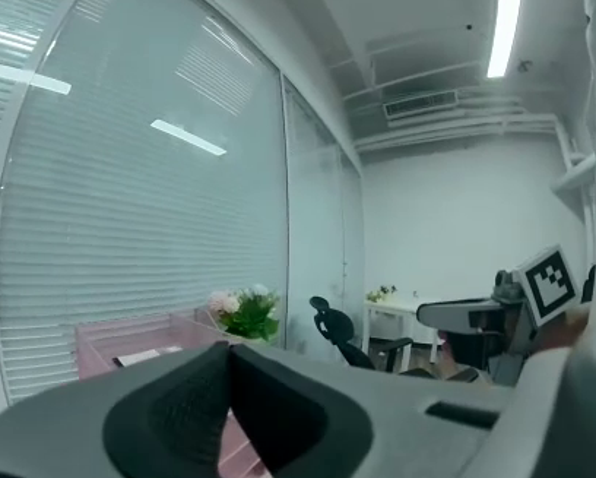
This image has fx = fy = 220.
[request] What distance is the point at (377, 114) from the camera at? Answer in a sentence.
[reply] I'd estimate 126.8 inches.
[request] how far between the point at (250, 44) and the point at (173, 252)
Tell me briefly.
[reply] About 47.0 inches apart.
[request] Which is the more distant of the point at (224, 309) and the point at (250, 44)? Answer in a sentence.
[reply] The point at (250, 44) is farther.
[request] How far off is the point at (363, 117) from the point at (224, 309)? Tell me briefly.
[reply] approx 142.7 inches
